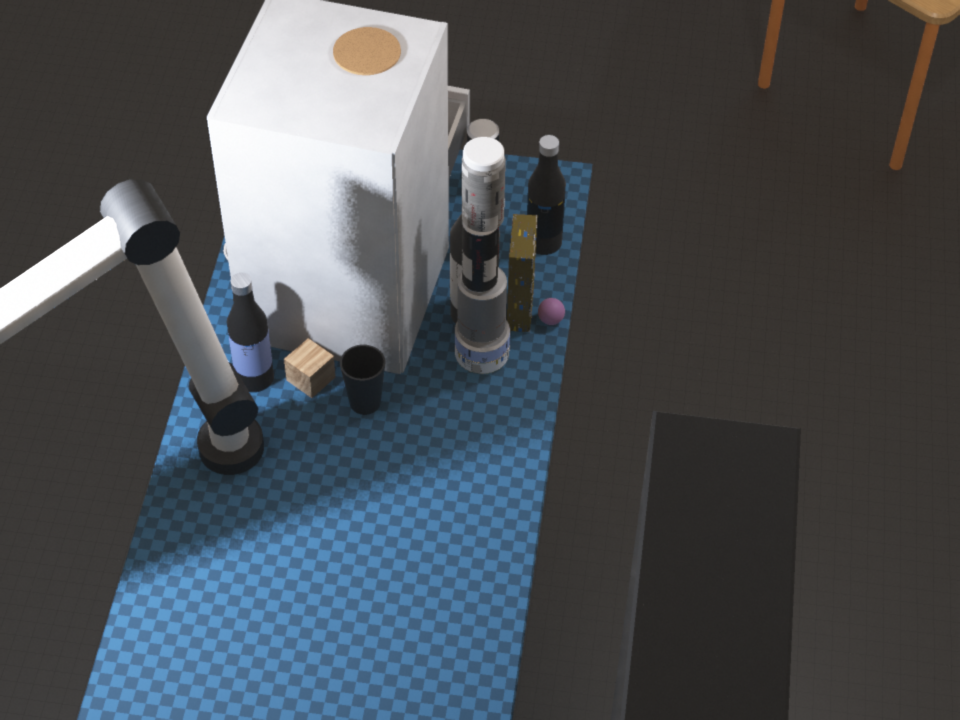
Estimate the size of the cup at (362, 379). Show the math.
Real size ≈ 10.7 cm
Edge pixels: (362, 345), (362, 414)
Apparent size = 414 - 345 = 69 px
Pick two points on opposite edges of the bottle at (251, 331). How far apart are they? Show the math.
Real size ≈ 5.8 cm
Edge pixels: (228, 335), (267, 329)
Apparent size = √((267 - 228)² + (335 - 329)²) = 39 px
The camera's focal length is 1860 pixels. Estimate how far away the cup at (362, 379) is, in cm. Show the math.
Distance = focal length × real size / apparent size = 1860 × 10.7 / 69 = 288.4 cm
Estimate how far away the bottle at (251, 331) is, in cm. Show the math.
Distance = focal length × real size / apparent size = 1860 × 5.8 / 39 = 276.6 cm
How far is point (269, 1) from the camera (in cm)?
270.9
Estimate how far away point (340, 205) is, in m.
2.629
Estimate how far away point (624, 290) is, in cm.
398.9
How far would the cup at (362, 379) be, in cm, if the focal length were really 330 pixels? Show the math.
Distance = focal length × real size / apparent size = 330 × 10.7 / 69 = 51.2 cm
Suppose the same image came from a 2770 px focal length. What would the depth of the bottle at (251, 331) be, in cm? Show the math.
Distance = focal length × real size / apparent size = 2770 × 5.8 / 39 = 411.9 cm
